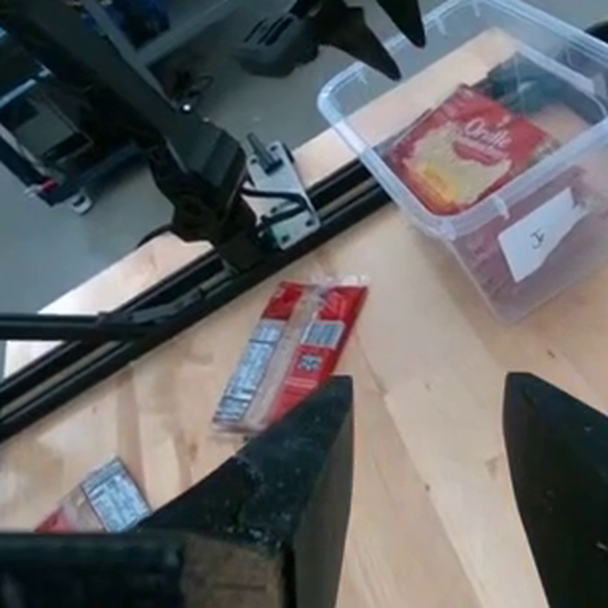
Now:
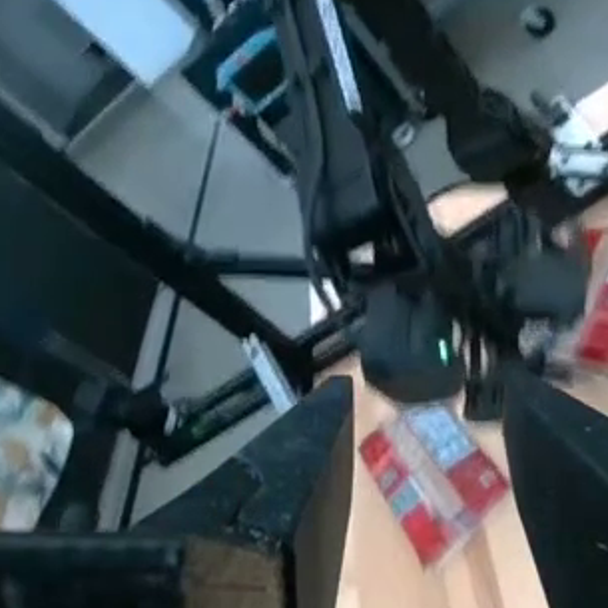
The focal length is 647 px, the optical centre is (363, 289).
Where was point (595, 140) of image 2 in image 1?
[301, 192]
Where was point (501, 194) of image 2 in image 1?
[215, 240]
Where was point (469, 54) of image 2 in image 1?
[236, 72]
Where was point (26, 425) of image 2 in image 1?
out of view
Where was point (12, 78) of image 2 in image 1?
out of view
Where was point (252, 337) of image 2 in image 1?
out of view
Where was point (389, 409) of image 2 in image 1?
[77, 483]
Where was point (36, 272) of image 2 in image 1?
out of view
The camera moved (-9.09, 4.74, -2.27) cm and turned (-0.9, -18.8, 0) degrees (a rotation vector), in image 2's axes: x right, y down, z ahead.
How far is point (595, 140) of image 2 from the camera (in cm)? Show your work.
Same point in image 1: (301, 192)
Lens distortion: small
Without the rotation = (301, 192) rotated by (0.9, 18.8, 0) degrees = (516, 179)
Shift in x = 516 − 595 = -79 px
Pixels from centre = 516 − 363 = 153 px
Depth = (focal length × move right − pixels from centre × move ahead) / shift = (647 × (-9.09) − 153 × (-2.27)) / (-79) = (-5881.23 − (-347.31)) / (-79) = -5533.92 / (-79) = 70.0 cm
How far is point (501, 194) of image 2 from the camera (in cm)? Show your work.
Same point in image 1: (215, 240)
Lens distortion: small
Without the rotation = (215, 240) rotated by (0.9, 18.8, 0) degrees = (430, 231)
Shift in x = 430 − 501 = -71 px
Pixels from centre = 430 − 363 = 67 px
Depth = (focal length × move right − pixels from centre × move ahead) / shift = (647 × (-9.09) − 67 × (-2.27)) / (-71) = (-5881.23 − (-152.09)) / (-71) = -5729.14 / (-71) = 80.7 cm
